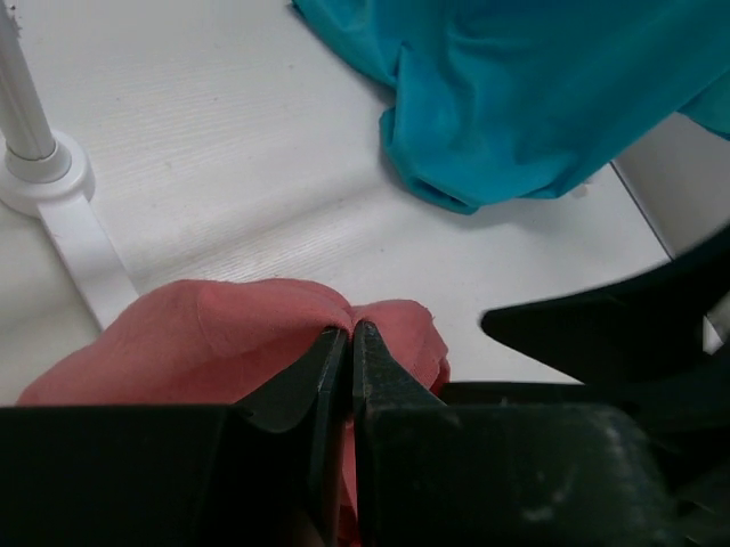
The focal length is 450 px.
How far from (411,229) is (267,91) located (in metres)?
0.185

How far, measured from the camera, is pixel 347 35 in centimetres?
43.6

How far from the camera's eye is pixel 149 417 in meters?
0.033

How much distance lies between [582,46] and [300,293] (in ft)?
1.293

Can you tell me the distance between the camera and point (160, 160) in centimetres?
35.4

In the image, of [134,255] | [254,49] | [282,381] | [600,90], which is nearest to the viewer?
[282,381]

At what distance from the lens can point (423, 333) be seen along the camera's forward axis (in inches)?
6.80

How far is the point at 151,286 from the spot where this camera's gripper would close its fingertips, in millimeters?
232

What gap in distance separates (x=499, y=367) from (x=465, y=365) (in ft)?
0.121

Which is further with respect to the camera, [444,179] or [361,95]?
[361,95]

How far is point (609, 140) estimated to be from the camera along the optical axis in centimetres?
39.7

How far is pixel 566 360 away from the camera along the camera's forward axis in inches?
8.43

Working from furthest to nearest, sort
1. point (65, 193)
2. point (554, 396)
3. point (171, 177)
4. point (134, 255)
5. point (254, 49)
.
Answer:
1. point (254, 49)
2. point (171, 177)
3. point (134, 255)
4. point (65, 193)
5. point (554, 396)

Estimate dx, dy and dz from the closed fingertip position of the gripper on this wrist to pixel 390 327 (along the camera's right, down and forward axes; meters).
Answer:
(0.014, 0.001, 0.013)

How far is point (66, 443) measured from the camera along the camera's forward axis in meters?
0.032

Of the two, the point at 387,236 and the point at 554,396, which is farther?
the point at 387,236

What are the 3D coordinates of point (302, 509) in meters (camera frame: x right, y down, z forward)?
(-0.010, 0.033, 0.064)

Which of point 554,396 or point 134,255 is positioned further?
point 134,255

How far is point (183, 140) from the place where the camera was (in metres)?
0.366

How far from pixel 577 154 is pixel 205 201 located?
0.342 metres

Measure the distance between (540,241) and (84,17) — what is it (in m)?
0.475

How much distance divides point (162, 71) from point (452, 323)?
33.7 cm

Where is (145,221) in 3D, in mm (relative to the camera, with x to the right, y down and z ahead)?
(-169, -44, 336)

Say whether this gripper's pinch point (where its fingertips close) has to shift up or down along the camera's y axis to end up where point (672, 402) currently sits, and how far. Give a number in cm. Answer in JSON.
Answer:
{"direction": "down", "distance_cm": 1.9}

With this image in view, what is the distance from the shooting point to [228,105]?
393 millimetres

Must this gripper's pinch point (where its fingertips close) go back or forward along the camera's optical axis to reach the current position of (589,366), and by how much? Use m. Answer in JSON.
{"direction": "forward", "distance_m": 0.060}

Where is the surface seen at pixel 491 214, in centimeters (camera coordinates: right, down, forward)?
(13.0, -6.9, 47.3)
